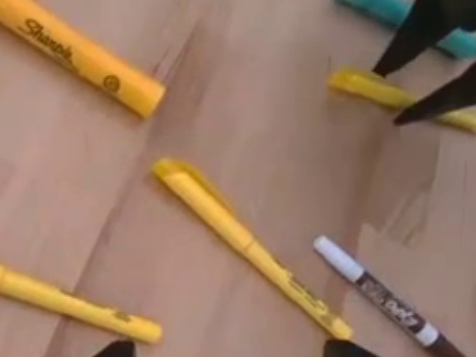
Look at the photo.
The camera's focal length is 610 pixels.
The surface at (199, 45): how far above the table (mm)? 0
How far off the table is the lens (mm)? 260
